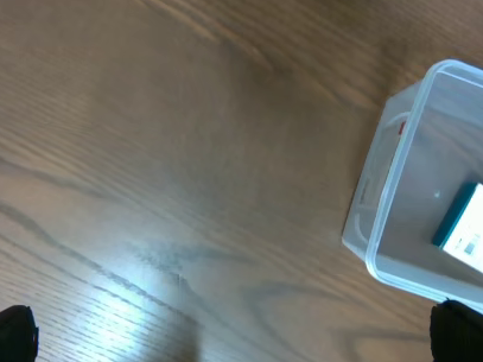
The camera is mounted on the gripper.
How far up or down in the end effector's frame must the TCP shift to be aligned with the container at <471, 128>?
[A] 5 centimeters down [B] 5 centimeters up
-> A
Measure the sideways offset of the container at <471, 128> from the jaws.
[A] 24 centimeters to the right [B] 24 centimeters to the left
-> A
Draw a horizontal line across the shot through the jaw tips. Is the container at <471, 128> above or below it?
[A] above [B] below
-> A
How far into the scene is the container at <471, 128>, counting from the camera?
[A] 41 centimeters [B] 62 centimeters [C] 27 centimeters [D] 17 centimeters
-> A
